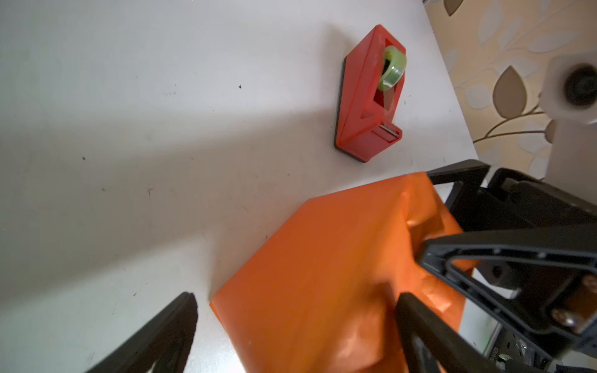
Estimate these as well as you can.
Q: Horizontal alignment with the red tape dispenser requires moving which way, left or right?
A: Should be right.
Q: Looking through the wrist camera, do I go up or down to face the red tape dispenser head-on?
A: Shift up, then it points at the red tape dispenser.
